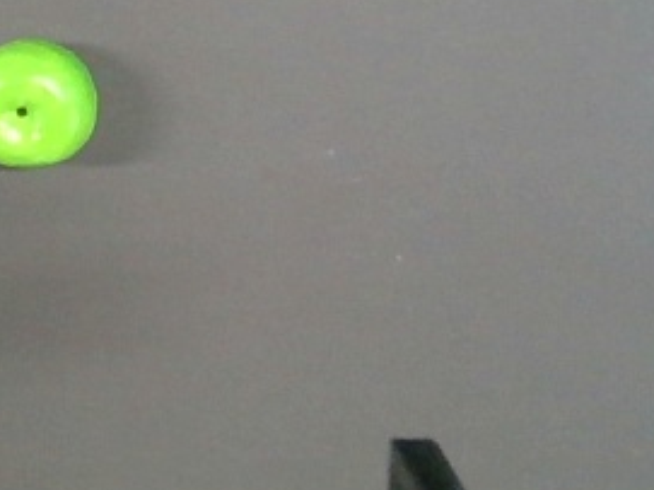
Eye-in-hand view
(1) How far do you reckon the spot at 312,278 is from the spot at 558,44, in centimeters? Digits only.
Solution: 21.7
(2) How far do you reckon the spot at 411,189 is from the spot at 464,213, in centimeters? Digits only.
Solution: 4.0
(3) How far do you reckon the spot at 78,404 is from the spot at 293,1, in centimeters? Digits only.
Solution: 31.1
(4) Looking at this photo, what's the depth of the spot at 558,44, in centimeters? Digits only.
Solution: 61.2
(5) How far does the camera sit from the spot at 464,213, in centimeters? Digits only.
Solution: 64.2
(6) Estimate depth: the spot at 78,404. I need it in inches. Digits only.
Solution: 25.4
